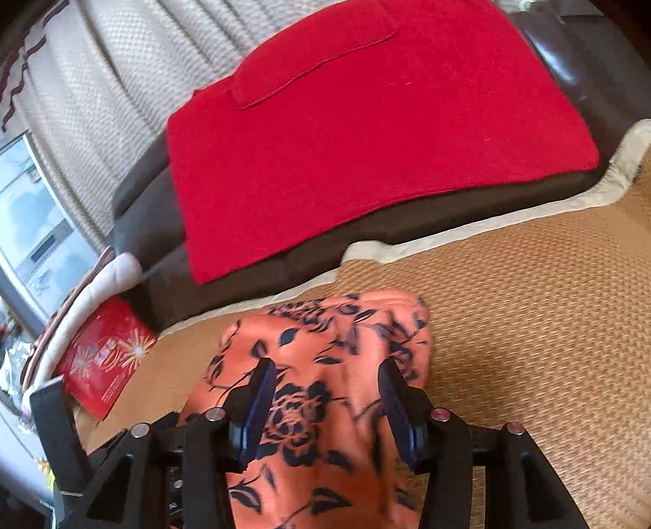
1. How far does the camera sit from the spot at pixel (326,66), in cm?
37.6 centimetres.
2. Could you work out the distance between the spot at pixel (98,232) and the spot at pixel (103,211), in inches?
5.7 inches.
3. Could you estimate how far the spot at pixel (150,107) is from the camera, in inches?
25.0 inches.
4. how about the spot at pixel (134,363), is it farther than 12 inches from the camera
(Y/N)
Y.
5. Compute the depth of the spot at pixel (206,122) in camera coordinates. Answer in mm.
486 millimetres.
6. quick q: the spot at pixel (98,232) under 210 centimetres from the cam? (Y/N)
Y.
